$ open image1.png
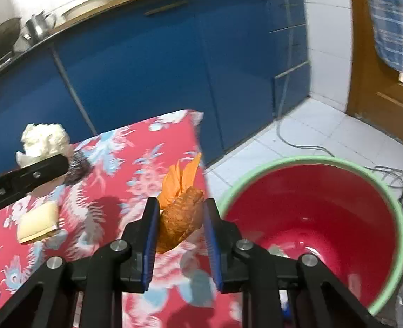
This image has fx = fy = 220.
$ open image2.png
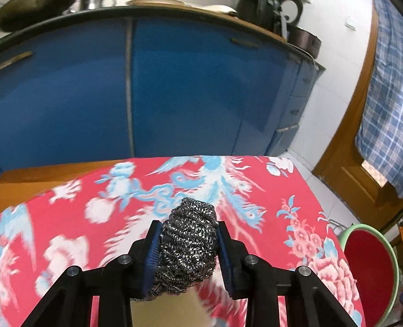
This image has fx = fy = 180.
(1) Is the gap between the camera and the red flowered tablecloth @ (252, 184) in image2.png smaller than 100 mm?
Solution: No.
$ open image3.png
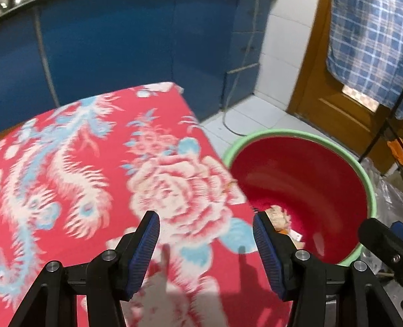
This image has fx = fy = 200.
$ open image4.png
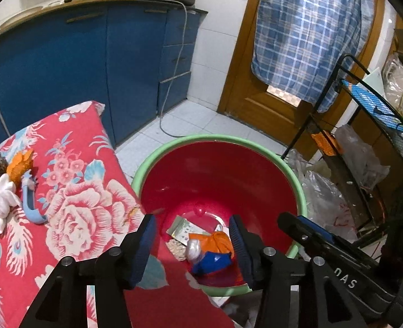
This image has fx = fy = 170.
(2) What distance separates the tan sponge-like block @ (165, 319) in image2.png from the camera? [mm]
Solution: 95 mm.
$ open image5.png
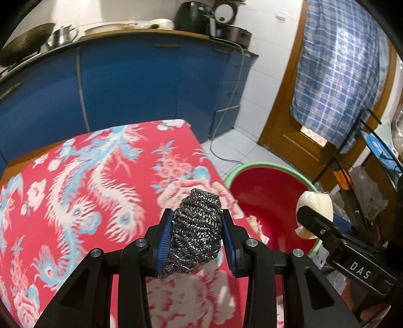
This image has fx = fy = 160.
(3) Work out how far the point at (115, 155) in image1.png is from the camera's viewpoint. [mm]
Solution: 343 mm.
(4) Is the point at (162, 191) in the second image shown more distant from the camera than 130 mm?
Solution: Yes.
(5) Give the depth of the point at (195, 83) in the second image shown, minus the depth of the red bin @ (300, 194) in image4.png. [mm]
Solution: 250 mm.
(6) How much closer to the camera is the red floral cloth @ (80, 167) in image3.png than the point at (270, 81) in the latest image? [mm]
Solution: 797 mm.
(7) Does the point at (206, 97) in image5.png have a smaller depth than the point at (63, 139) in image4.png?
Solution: No.
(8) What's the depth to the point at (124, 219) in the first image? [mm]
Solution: 247 mm.
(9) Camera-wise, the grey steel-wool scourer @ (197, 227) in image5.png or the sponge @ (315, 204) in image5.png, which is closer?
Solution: The grey steel-wool scourer.
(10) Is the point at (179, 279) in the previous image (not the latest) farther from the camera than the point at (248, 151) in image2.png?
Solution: No.
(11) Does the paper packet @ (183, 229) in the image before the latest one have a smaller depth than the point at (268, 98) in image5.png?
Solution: Yes.
